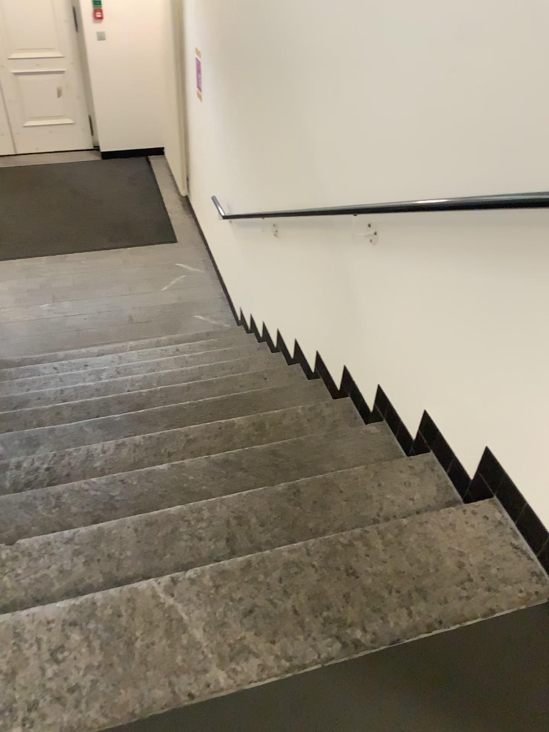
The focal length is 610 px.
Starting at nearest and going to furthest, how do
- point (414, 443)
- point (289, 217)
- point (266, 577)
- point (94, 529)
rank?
1. point (266, 577)
2. point (94, 529)
3. point (414, 443)
4. point (289, 217)

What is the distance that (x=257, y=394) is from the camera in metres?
2.92

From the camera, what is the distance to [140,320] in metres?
4.69

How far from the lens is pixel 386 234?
213cm

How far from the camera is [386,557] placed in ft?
4.94

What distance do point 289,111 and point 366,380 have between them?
1391 mm

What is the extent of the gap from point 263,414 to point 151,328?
2.14 meters

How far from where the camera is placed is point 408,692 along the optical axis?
4.15 feet

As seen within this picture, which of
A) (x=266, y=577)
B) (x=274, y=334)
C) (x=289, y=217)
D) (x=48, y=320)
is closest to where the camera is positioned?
(x=266, y=577)

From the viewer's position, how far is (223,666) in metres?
1.29

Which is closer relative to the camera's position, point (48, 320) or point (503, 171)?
point (503, 171)

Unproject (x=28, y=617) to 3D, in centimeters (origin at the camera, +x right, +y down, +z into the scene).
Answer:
(-54, 57, 134)

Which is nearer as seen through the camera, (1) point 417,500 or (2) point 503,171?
(2) point 503,171

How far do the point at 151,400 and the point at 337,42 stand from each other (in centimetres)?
175

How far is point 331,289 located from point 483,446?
1.23 meters

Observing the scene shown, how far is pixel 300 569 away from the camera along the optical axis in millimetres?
1476

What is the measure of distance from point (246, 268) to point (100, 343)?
3.81 feet

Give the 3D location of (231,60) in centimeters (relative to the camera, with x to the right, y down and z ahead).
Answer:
(-27, -194, 394)

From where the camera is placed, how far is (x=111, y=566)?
1615 millimetres

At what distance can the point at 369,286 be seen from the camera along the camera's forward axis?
2.34m

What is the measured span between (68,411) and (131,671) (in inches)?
70.3

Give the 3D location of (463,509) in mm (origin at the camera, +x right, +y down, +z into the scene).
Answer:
(512, 407, 1636)

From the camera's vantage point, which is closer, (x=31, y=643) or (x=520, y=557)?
(x=31, y=643)
